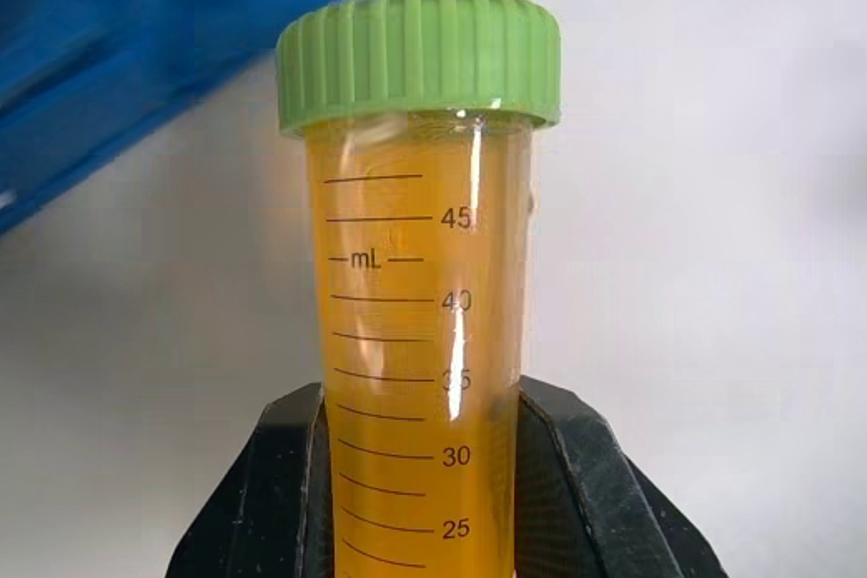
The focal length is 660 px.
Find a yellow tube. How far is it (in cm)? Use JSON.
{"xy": [418, 195], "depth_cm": 7.5}
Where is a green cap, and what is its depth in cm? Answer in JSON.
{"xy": [415, 50], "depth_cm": 7.0}
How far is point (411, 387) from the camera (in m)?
0.080
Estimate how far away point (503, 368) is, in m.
0.082
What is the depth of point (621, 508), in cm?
6.5
